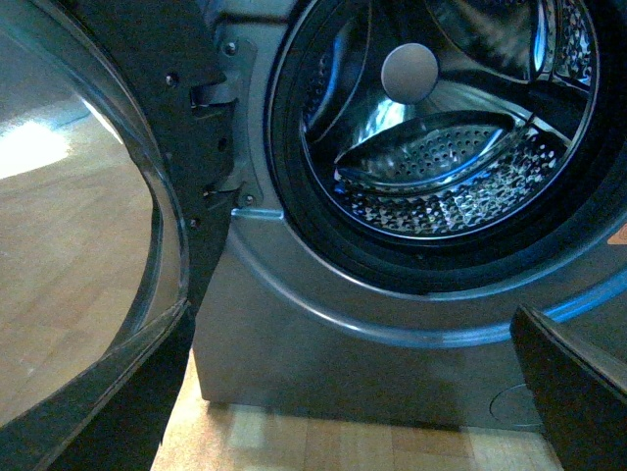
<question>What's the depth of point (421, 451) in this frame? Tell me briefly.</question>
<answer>Estimated at 23 in.</answer>
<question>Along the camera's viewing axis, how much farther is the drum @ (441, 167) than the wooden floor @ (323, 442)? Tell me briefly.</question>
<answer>7 in farther.</answer>
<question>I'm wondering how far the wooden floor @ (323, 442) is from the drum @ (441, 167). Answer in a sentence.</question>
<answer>That's roughly 21 in.</answer>
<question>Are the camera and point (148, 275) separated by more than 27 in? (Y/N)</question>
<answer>N</answer>
